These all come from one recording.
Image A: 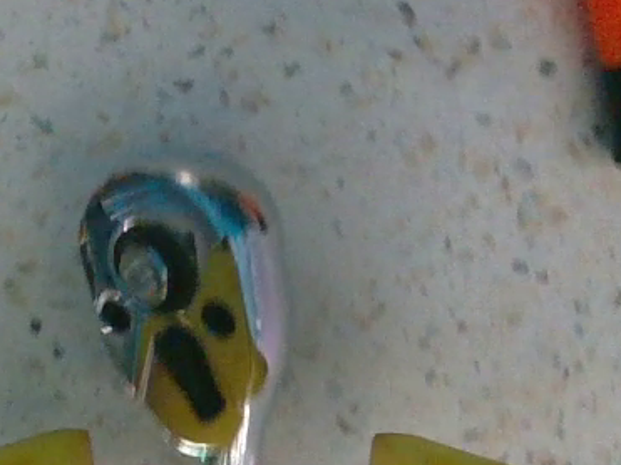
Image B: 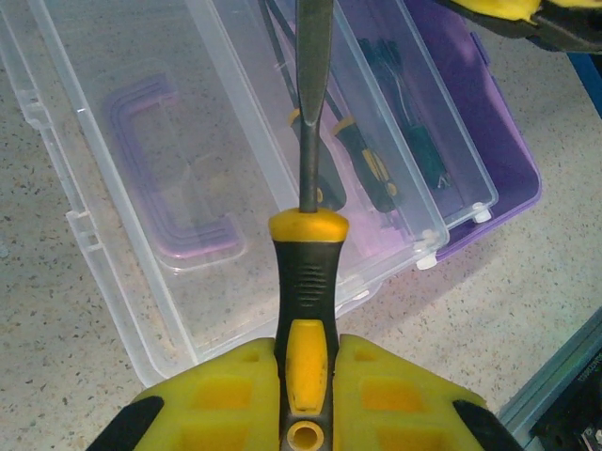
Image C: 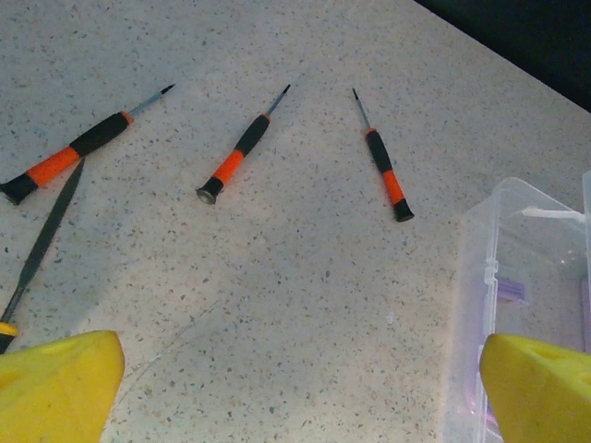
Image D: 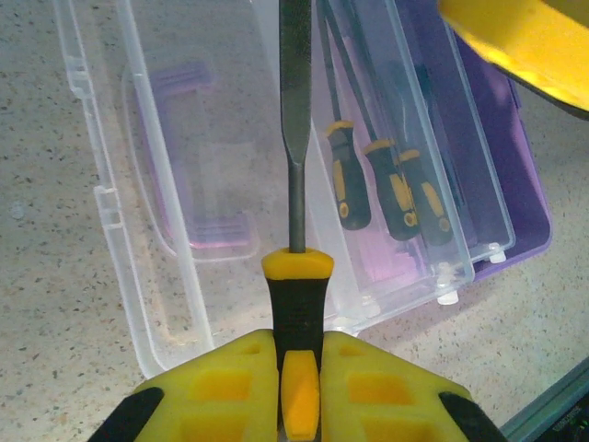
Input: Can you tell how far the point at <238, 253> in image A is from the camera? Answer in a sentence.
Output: The point at <238, 253> in image A sits about 7.9 centimetres away.
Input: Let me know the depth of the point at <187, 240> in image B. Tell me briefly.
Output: 25.0 centimetres.
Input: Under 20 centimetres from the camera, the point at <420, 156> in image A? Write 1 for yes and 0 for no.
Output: 1
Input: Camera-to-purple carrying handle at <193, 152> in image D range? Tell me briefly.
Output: 25.1 centimetres, roughly.
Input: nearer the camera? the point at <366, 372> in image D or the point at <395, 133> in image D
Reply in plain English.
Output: The point at <366, 372> in image D, by the look of it.
